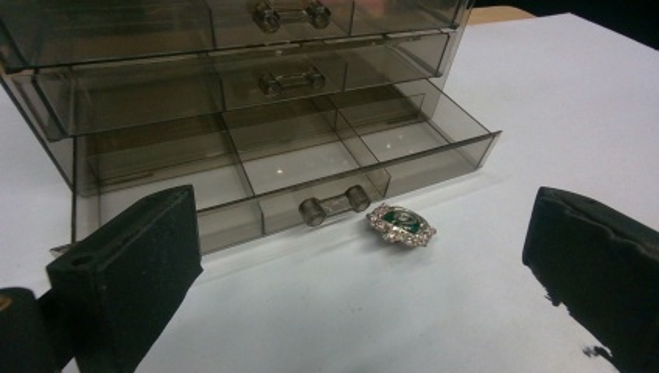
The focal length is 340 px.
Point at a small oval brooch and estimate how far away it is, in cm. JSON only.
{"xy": [401, 226], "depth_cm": 17.4}
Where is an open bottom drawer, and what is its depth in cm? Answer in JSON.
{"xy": [311, 167], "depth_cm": 21.3}
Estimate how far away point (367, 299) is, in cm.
15.6
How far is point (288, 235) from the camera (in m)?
0.177
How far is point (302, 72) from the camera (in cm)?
18.3
